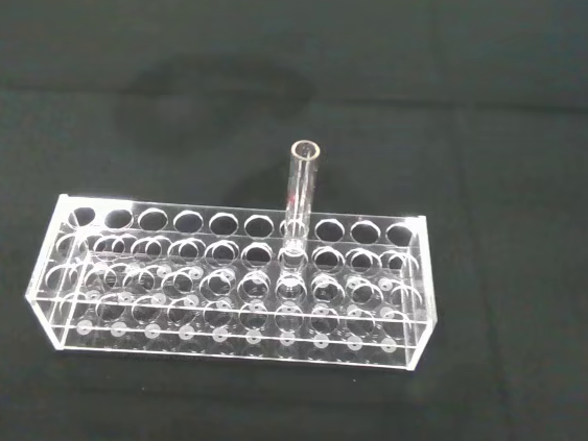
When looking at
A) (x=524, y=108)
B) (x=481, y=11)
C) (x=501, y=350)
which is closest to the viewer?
(x=501, y=350)

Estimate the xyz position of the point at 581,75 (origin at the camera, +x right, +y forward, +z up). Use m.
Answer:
(0.289, 0.653, 0.147)

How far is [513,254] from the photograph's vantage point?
1.693ft

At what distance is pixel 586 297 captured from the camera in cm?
49.7

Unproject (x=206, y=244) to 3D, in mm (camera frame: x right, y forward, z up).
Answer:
(-64, 463, -18)

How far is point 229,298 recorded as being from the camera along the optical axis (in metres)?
0.434

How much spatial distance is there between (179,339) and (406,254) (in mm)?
171

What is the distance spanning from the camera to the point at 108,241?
0.468 m

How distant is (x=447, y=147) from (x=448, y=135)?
0.017 meters

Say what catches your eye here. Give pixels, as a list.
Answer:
- clear test tube (303, 194)
- clear rack (236, 280)

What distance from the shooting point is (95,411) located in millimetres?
421

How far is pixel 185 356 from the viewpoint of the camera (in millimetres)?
447

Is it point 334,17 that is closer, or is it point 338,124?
point 338,124

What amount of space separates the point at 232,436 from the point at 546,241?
295mm

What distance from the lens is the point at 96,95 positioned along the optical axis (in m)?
0.598

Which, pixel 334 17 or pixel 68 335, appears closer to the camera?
pixel 68 335

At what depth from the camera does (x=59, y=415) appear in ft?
1.373

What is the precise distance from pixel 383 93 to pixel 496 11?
0.633 ft
